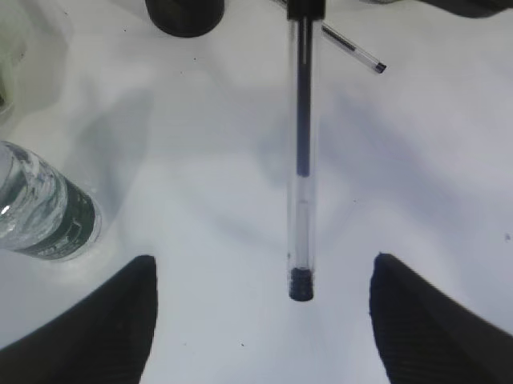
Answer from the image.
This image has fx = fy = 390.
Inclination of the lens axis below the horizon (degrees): 73
